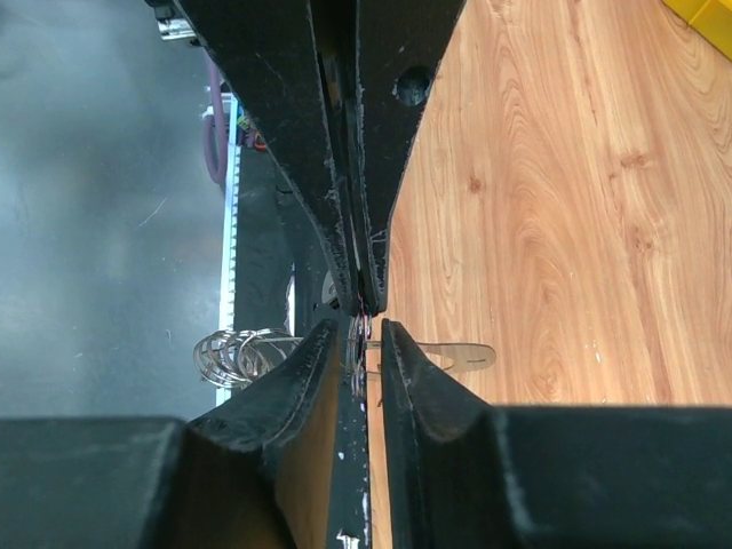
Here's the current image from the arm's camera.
farther target (the spot at pixel (285, 412), the spot at pixel (122, 224)):
the spot at pixel (122, 224)
farther target (the spot at pixel (391, 149), the spot at pixel (452, 280)):
the spot at pixel (452, 280)
estimated 3D distance, the spot at pixel (285, 412) to the spot at pixel (261, 365):
357 millimeters
